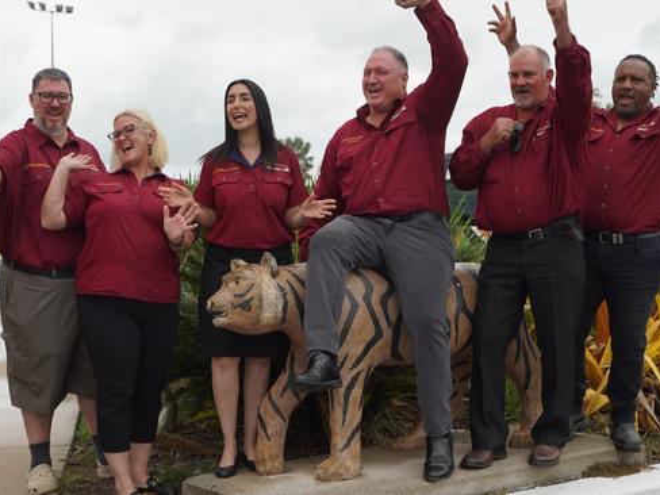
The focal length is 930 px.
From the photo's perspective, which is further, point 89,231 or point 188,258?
point 188,258

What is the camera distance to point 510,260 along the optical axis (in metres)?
4.51

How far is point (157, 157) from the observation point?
4627 mm

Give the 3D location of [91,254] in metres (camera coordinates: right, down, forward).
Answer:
(-1.15, 0.04, 4.44)

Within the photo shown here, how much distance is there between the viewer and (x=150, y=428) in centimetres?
460

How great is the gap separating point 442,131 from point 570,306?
1.04 meters

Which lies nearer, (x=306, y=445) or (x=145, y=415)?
(x=145, y=415)

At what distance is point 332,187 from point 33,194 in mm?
1549

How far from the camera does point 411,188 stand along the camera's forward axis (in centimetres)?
444

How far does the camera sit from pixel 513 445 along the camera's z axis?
4.98 meters

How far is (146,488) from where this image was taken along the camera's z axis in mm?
4595

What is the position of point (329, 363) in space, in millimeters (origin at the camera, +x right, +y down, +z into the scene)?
(-3, 523, 4189)

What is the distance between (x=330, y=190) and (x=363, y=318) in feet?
2.55

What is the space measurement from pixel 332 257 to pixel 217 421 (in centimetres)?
184

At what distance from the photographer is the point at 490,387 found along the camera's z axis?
4.57 meters

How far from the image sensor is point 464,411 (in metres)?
5.81

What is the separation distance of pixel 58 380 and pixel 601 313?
343cm

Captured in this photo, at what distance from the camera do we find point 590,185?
4858mm

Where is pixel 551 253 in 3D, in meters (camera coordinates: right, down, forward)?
(1.05, 0.03, 4.42)

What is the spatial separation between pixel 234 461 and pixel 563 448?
168 cm

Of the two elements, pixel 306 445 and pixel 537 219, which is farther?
pixel 306 445
